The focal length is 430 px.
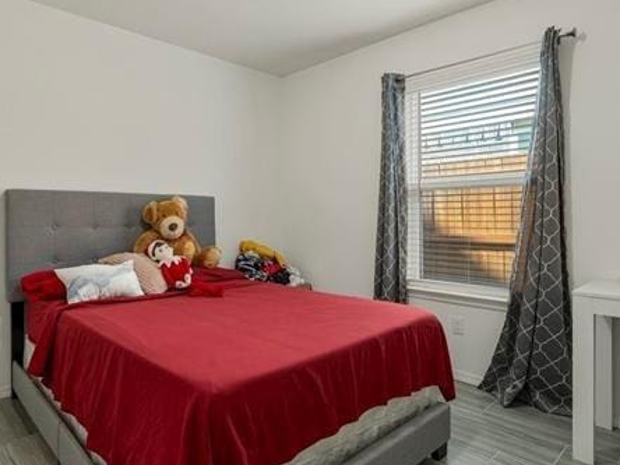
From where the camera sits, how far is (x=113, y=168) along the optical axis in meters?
2.93

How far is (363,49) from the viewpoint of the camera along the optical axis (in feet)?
11.4

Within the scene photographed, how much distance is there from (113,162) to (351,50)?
2.10m

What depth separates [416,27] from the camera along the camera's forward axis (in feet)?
10.3

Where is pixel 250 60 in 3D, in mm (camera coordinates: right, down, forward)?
(-533, -1521, 3689)

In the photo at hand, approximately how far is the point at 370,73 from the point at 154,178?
6.22 ft

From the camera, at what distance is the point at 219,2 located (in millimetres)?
2639

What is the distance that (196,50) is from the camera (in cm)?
340

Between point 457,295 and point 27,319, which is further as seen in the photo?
point 457,295

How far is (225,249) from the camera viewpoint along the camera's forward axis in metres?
3.72

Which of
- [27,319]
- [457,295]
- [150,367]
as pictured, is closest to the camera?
[150,367]

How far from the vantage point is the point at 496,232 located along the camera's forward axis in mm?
2935

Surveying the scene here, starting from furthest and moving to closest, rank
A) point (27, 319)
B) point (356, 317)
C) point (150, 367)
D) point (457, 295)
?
point (457, 295) → point (27, 319) → point (356, 317) → point (150, 367)

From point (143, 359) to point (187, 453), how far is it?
410mm

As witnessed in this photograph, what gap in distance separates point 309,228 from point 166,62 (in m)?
1.85

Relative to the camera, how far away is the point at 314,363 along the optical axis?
1.53 meters

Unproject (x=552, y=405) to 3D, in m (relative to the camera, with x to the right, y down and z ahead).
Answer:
(1.33, 0.95, 2.58)

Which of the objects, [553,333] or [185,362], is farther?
[553,333]

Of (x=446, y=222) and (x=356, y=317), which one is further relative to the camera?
(x=446, y=222)

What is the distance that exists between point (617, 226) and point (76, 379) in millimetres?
2754

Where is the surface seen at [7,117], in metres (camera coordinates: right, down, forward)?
(-1.86, -0.70, 2.44)

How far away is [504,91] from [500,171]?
506 mm

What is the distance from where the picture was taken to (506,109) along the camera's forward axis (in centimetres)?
283
